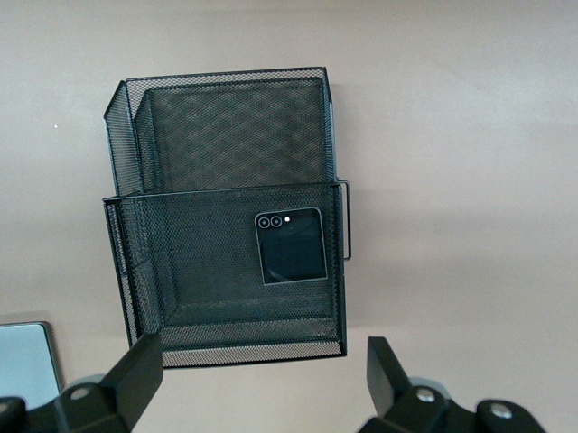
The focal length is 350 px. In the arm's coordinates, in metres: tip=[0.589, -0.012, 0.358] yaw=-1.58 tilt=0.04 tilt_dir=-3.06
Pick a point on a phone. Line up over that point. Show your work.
Phone: pixel (290, 234)
Going straight down, the gripper lands at: (278, 241)
Gap right in the picture: about 0.013 m
Gap up in the picture: about 0.008 m
Picture right, in the arm's axes = (cos(yaw), sin(yaw)) = (cos(-1.58), sin(-1.58)) = (-0.009, -1.000)
Picture up, in the arm's axes = (-sin(yaw), cos(yaw)) = (1.000, -0.009)
Move = gap right * picture right + gap up * picture up = 0.013 * (-0.009, -1.000) + 0.008 * (1.000, -0.009) = (0.008, -0.013) m
Target = tip + move = (0.589, -0.012) + (0.008, -0.013) = (0.597, -0.025) m
Length of the move = sqrt(0.008^2 + (-0.013)^2) = 0.015 m
Lined up before moving (within 0.02 m)? 0.015 < 0.02, so yes
